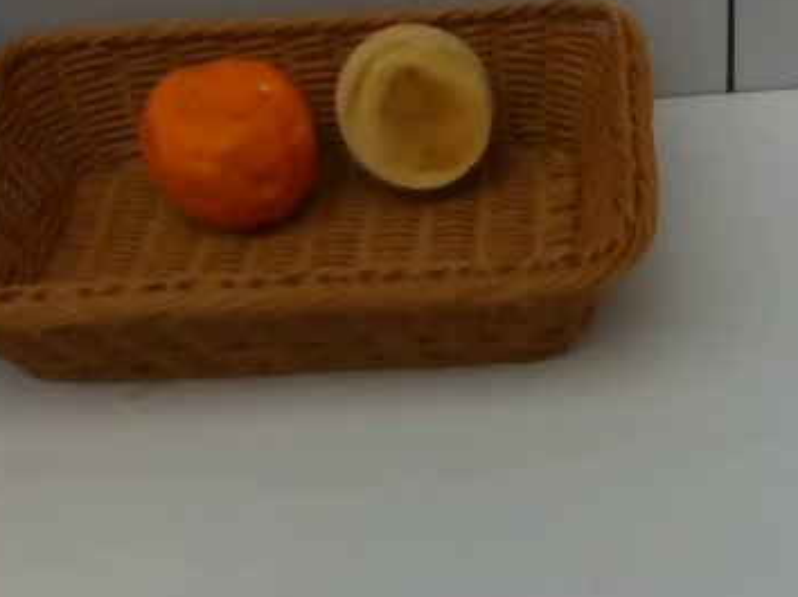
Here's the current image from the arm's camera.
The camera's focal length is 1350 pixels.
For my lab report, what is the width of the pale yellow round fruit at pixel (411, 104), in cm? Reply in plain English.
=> 6.5 cm or so.
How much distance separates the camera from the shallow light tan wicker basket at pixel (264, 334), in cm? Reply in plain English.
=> 52.4 cm or so.
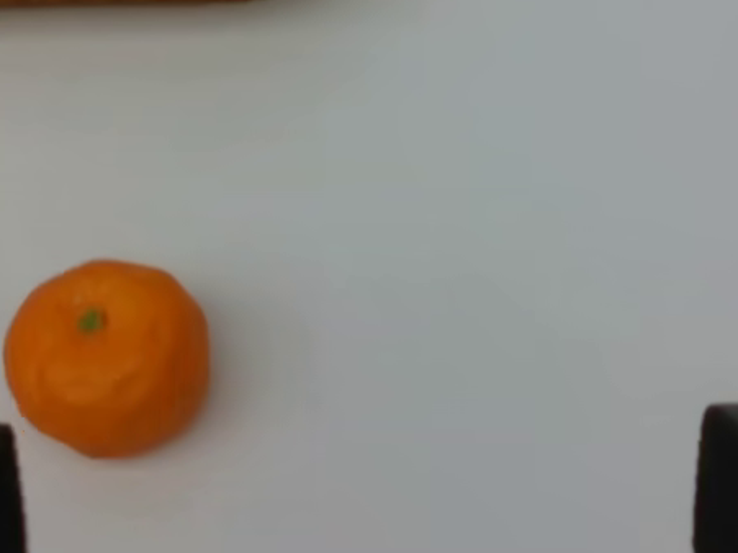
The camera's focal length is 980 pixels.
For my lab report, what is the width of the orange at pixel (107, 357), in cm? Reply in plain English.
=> 7.2 cm or so.
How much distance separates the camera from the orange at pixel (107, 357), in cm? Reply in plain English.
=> 34.1 cm or so.
